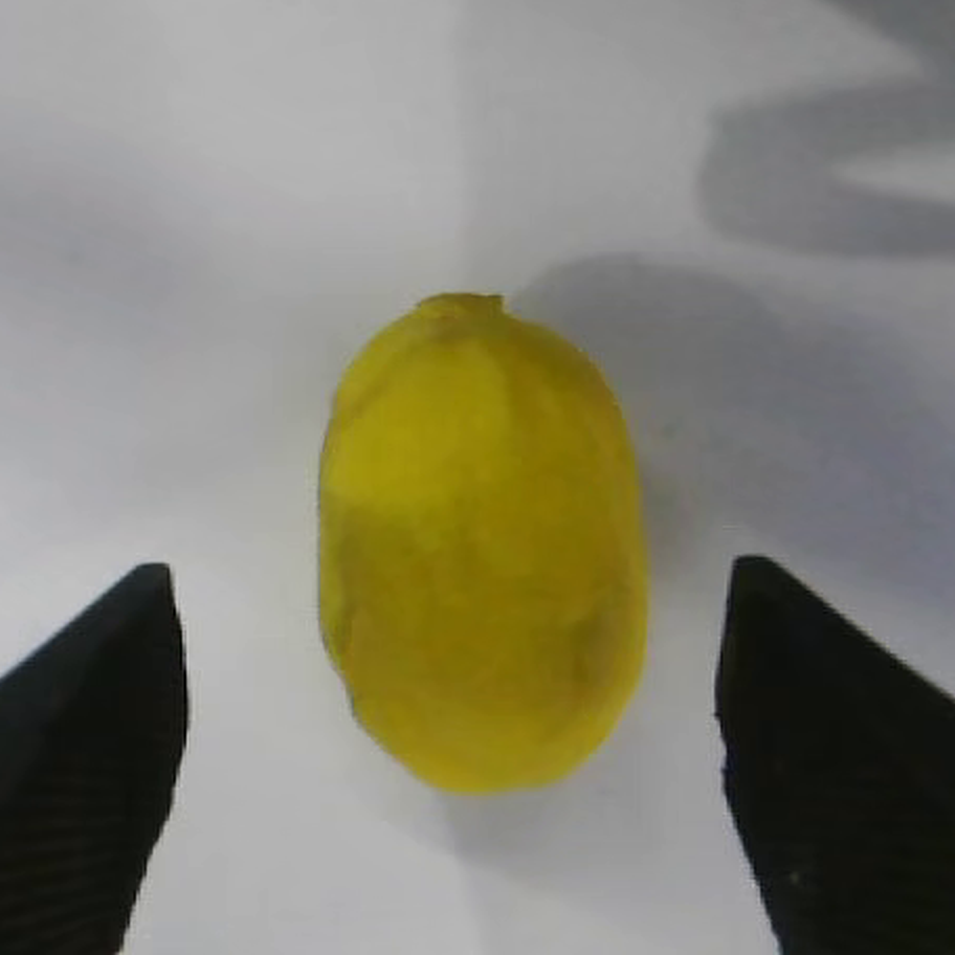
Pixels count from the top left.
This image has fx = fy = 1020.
Could a parallel gripper set to 2 centimetres close around the lemon located at 484,535? (yes/no)
No.

How big is the lemon located at 484,535 along its longest side? Use centimeters. Roughly is fine. Write numbers in words.
Seven centimetres.

